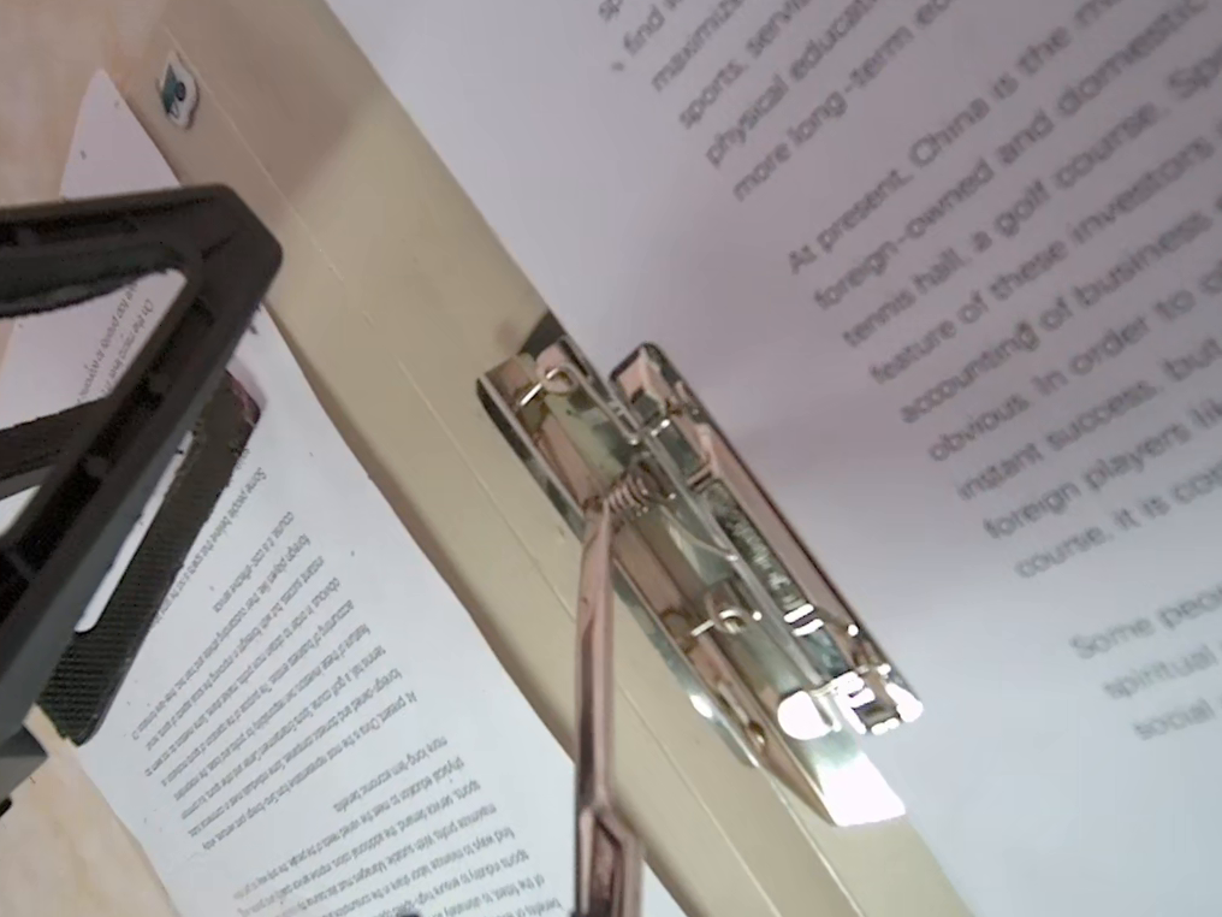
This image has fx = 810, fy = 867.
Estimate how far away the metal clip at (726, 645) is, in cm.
14.1
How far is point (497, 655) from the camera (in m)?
0.179
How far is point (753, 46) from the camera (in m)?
0.116
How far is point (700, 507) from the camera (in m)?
0.140
